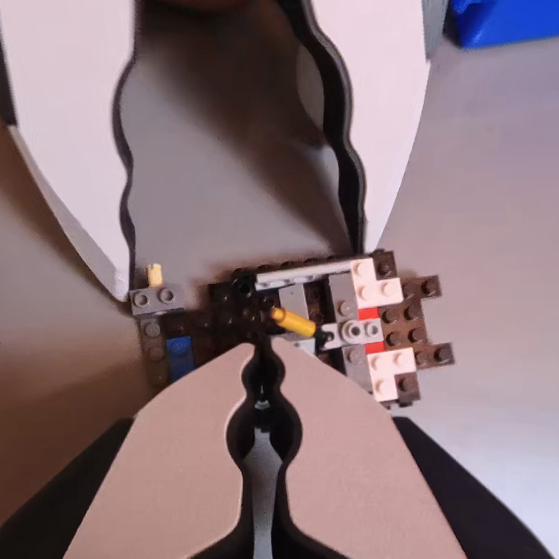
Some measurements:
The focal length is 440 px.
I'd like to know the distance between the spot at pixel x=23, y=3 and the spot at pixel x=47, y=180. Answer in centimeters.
3.4 centimeters
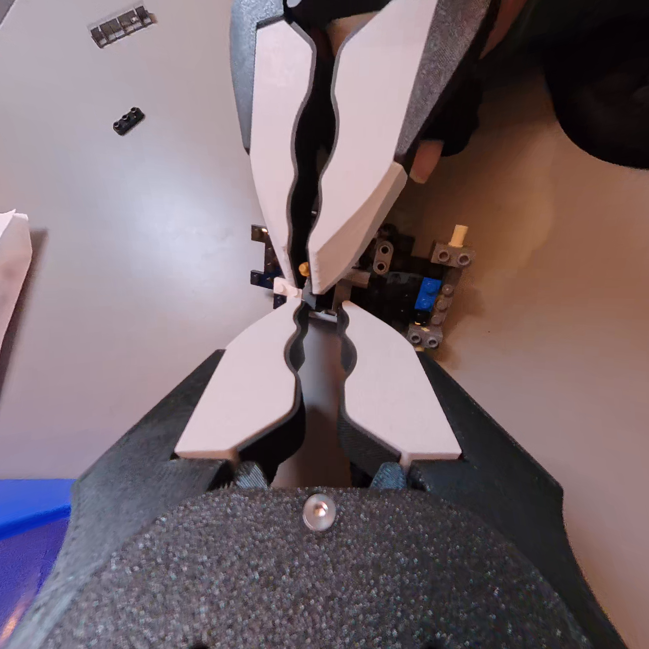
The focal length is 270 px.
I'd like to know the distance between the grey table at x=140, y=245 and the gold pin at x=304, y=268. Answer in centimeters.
13.1 centimeters
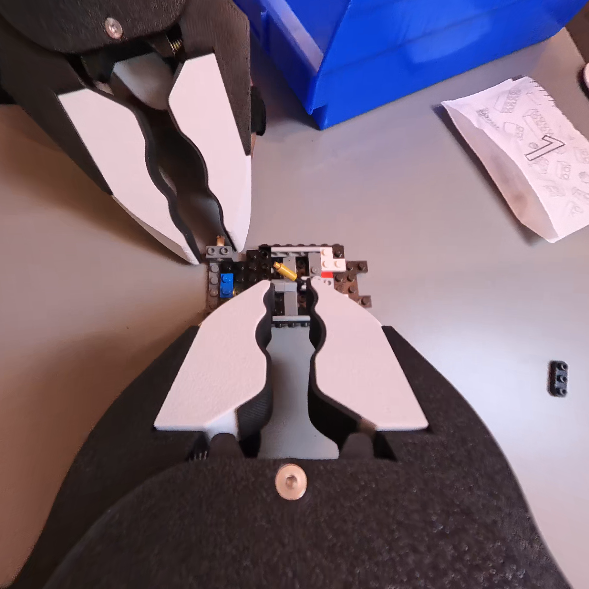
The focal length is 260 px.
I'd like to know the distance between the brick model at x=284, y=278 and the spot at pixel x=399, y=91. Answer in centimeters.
18.3 centimeters
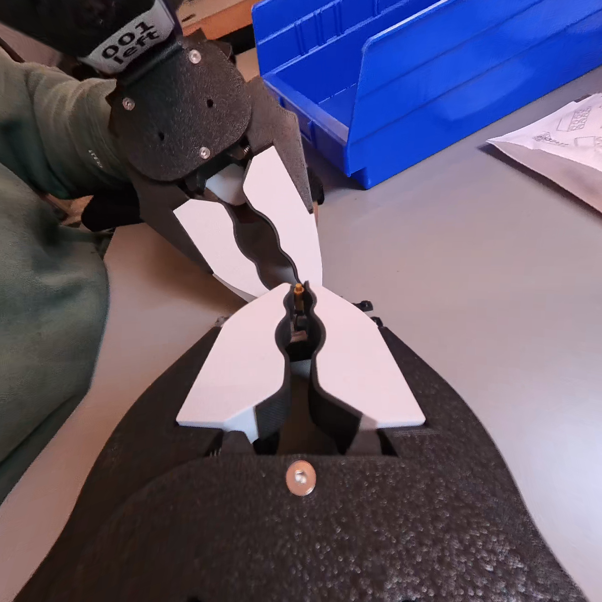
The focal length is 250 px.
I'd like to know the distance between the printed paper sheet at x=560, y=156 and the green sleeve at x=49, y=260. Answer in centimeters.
39.6 centimeters
